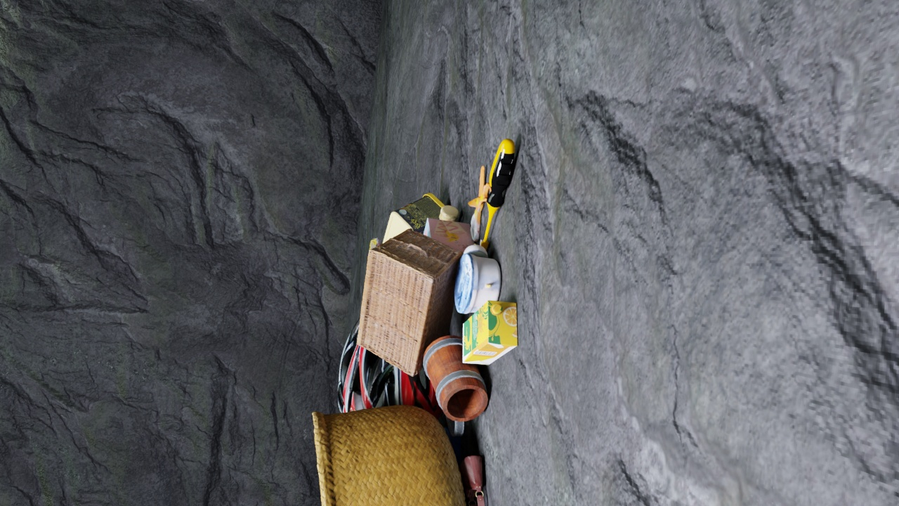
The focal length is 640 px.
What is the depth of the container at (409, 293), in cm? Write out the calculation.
Opposite edges: (421, 233), (399, 369)
True size across the line of sight ≈ 21.7 cm
Size in pixels = sqrt((421 - 399)^2 + (369 - 233)^2) = 138 px
Depth = focal length * true size / size in pixels = 640 * 21.7 / 138 = 100.6 cm
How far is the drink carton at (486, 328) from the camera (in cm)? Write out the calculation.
Opposite edges: (489, 300), (489, 364)
True size across the line of sight ≈ 8.7 cm
Size in pixels = 364 - 300 = 64 px
Depth = focal length * true size / size in pixels = 640 * 8.7 / 64 = 87.0 cm
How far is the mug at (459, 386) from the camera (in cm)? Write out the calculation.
Opposite edges: (432, 341), (474, 419)
True size across the line of sight ≈ 13.1 cm
Size in pixels = sqrt((474 - 432)^2 + (419 - 341)^2) = 89 px
Depth = focal length * true size / size in pixels = 640 * 13.1 / 89 = 94.2 cm
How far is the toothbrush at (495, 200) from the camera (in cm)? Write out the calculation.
Opposite edges: (512, 140), (479, 244)
True size across the line of sight ≈ 16.1 cm
Size in pixels = sqrt((512 - 479)^2 + (244 - 140)^2) = 109 px
Depth = focal length * true size / size in pixels = 640 * 16.1 / 109 = 94.5 cm
